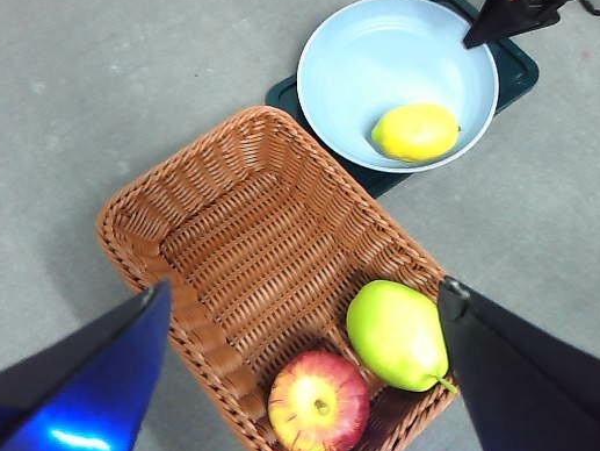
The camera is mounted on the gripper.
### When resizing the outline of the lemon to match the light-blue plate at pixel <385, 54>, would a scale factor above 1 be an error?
no

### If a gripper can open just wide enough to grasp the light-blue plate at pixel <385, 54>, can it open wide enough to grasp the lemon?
yes

